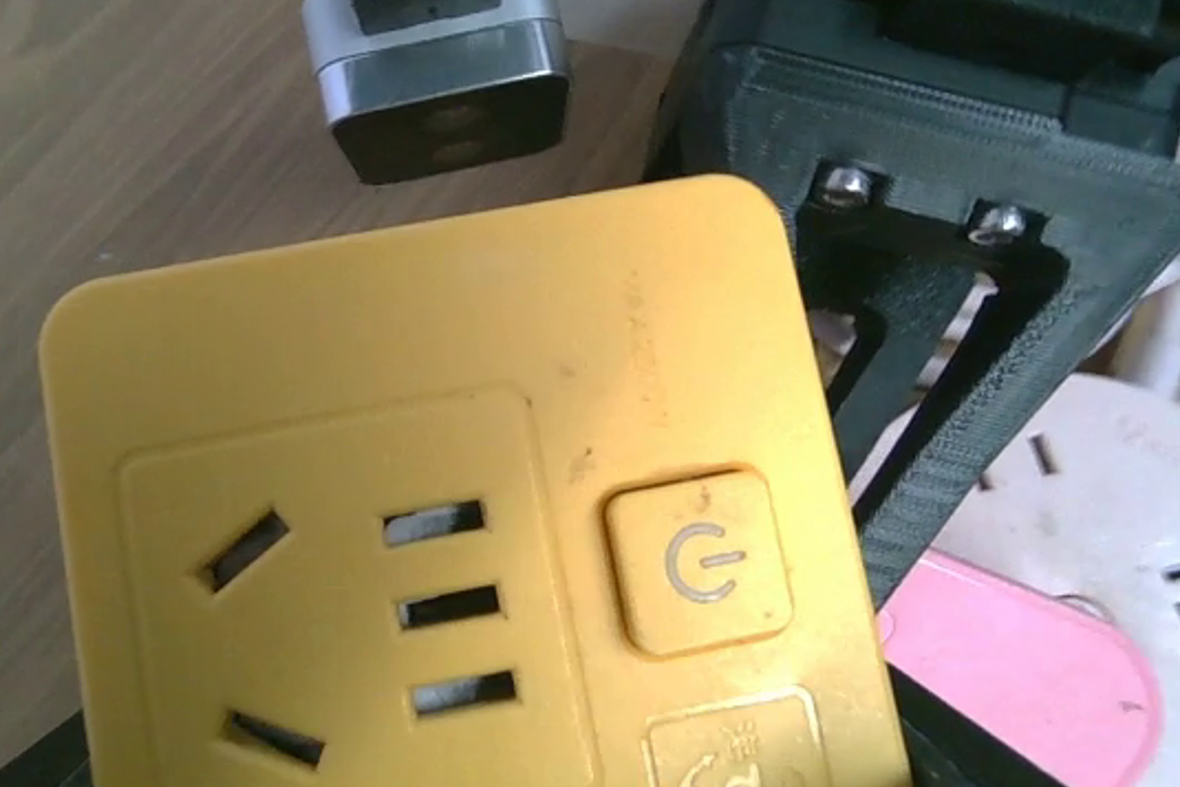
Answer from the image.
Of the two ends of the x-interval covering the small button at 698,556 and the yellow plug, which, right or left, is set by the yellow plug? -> left
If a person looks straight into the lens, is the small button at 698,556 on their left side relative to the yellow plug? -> yes
